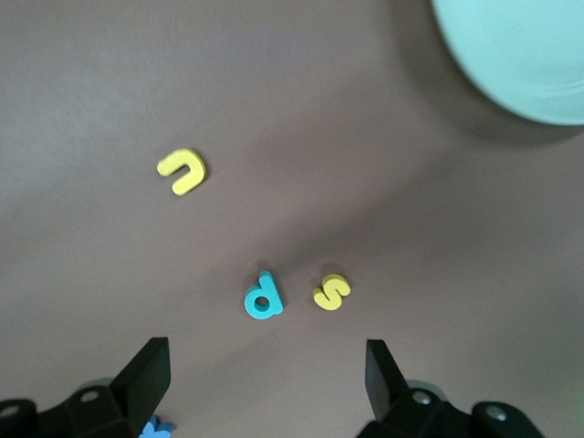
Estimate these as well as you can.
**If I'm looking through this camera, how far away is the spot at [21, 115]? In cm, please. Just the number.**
20.6

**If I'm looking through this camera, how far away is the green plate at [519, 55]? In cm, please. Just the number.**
21.0

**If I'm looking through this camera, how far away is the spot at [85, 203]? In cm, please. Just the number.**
22.3

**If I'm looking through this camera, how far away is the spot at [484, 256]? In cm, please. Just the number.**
25.6

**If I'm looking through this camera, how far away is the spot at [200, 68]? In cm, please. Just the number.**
20.6

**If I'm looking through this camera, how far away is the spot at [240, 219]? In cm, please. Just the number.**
23.4

